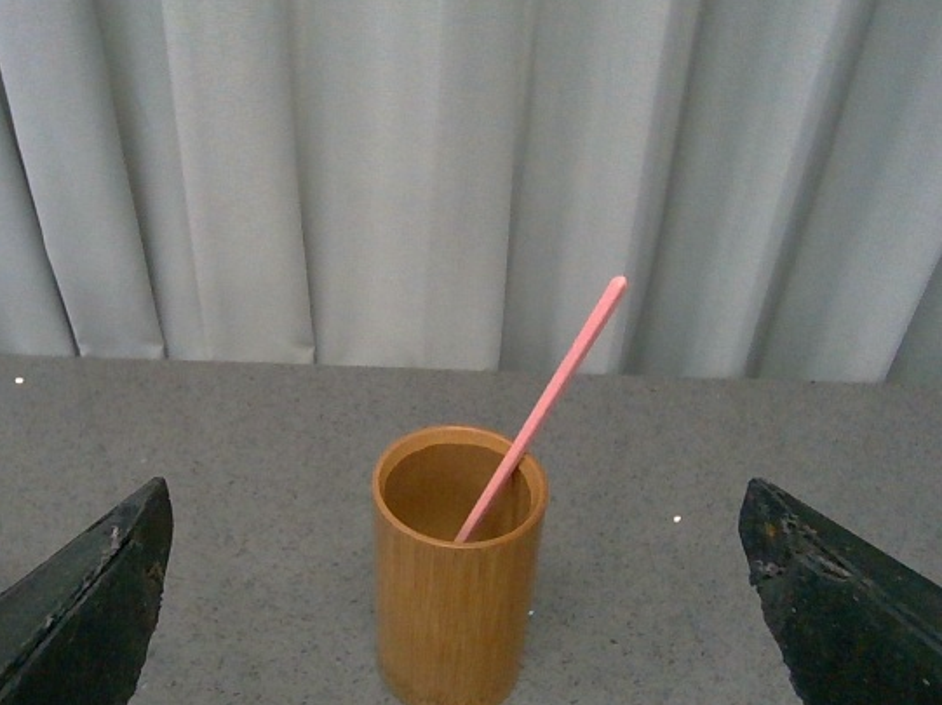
The gap between the jaw tips and the chopstick is about 232 millimeters.
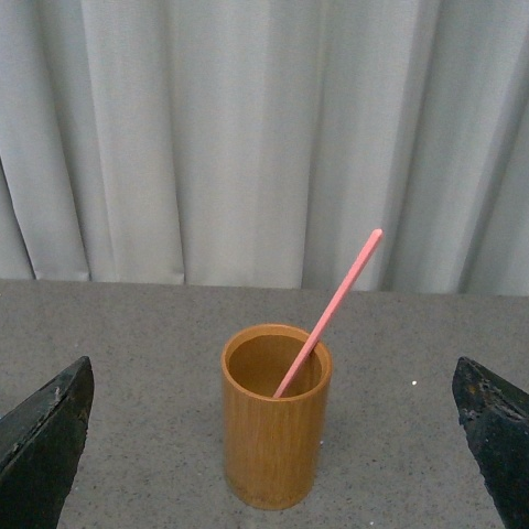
The gap between the jaw tips and the orange-brown holder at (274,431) is about 223 millimeters.
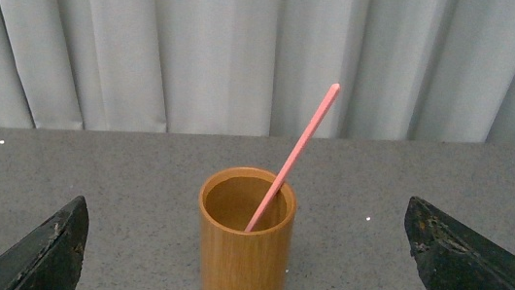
The gap between the jaw tips and the holder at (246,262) is about 226 millimeters.
